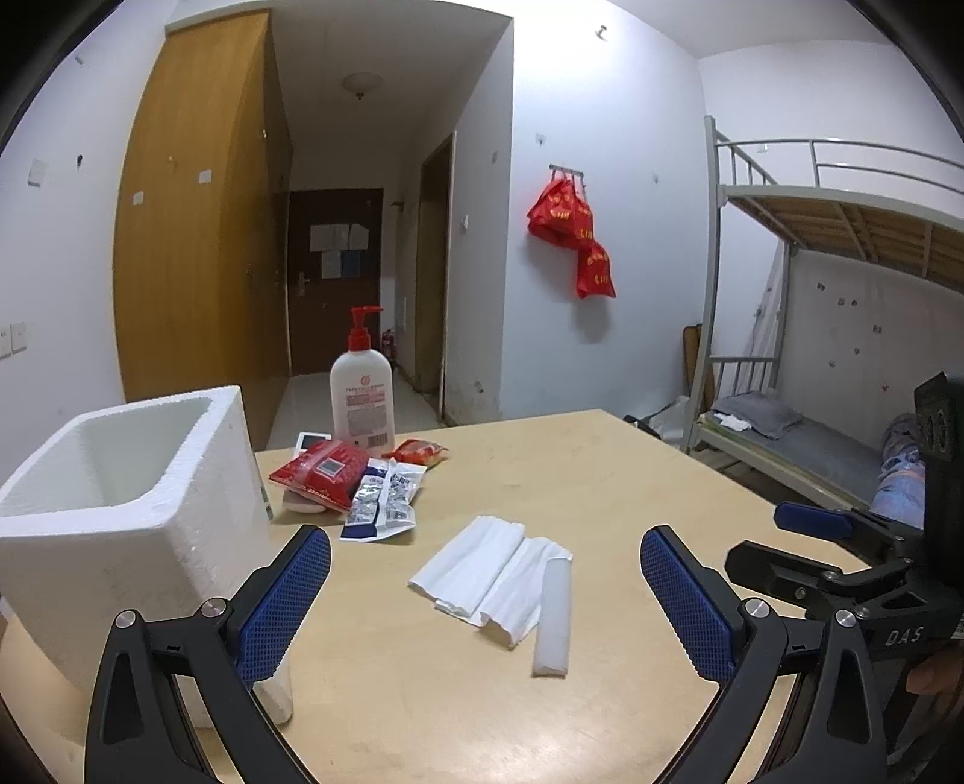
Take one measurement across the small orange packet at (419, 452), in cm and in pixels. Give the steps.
True span ~ 7.0 cm
Edges: (395, 447), (447, 458)
Span in the image = sqrt((447 - 395)**2 + (458 - 447)**2) = 53 px
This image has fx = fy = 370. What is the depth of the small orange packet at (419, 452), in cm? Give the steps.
Depth = focal length * true span / span in the image = 370 * 7.0 / 53 = 48.9 cm
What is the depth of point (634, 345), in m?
2.027
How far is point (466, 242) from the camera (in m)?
1.952
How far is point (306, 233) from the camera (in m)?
3.254
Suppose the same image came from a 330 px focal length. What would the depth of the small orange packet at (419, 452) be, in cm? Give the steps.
Depth = focal length * true span / span in the image = 330 * 7.0 / 53 = 43.6 cm
